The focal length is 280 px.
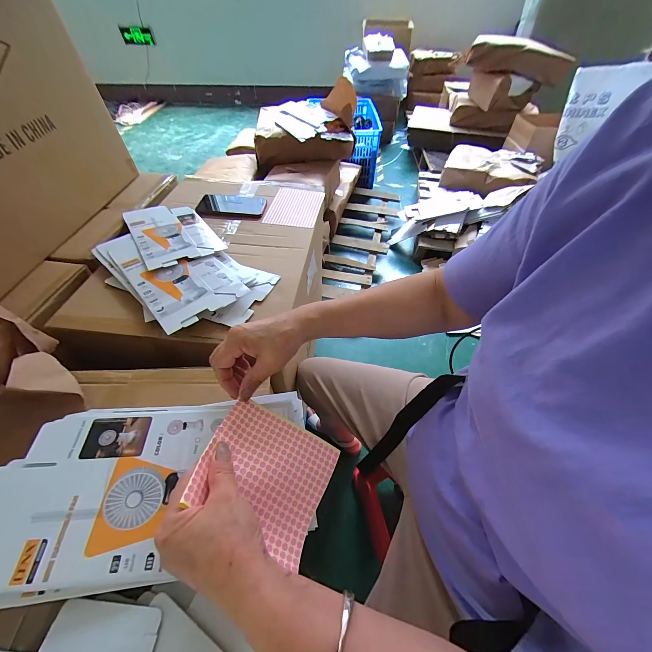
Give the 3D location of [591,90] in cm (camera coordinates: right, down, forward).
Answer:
(144.6, -128.2, 154.4)

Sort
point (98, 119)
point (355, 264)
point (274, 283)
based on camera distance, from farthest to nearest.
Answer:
1. point (355, 264)
2. point (98, 119)
3. point (274, 283)

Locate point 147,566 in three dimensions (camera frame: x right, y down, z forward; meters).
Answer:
(-0.157, 0.212, 0.250)

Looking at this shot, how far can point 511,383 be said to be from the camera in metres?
0.202

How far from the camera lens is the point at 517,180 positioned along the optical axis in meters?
1.649

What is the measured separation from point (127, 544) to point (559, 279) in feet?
1.347

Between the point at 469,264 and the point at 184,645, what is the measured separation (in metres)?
0.420

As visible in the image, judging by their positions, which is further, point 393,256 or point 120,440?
point 393,256

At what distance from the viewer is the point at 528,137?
2.003 metres

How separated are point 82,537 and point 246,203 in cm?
71.3

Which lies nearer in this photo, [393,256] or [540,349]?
[540,349]

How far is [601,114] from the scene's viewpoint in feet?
5.268

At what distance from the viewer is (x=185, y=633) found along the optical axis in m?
0.232

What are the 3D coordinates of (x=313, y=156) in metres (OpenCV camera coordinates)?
(-0.065, -0.883, 1.481)

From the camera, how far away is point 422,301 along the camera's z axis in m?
0.351

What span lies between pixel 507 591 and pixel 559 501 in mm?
144

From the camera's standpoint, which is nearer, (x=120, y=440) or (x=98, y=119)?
(x=120, y=440)

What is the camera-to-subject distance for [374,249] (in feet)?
5.209

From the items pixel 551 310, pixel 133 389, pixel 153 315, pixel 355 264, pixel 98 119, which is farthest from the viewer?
pixel 355 264

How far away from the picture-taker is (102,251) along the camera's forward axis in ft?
1.866

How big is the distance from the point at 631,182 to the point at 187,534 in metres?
0.356

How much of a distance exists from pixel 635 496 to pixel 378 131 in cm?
221.7

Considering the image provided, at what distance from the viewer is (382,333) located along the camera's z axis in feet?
1.201
